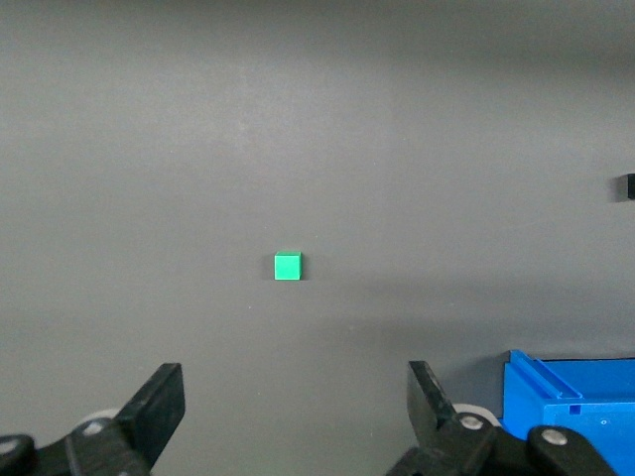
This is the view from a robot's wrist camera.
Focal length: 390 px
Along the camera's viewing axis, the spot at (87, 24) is fifty-three centimetres out.
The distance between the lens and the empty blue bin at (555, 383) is forty-nine centimetres.
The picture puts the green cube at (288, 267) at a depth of fifty-five centimetres.
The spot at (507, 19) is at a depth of fifty-two centimetres.
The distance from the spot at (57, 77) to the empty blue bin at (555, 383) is eighty centimetres.
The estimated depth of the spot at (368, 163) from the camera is fifty-five centimetres.
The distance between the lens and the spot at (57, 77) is fifty-four centimetres.
